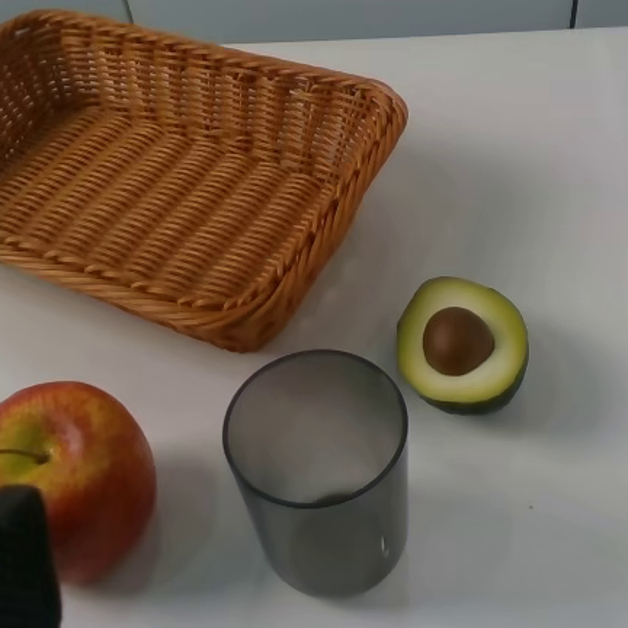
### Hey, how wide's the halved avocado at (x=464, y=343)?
69 mm

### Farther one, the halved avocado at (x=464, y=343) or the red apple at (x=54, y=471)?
the halved avocado

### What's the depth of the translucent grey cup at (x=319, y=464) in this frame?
402 mm

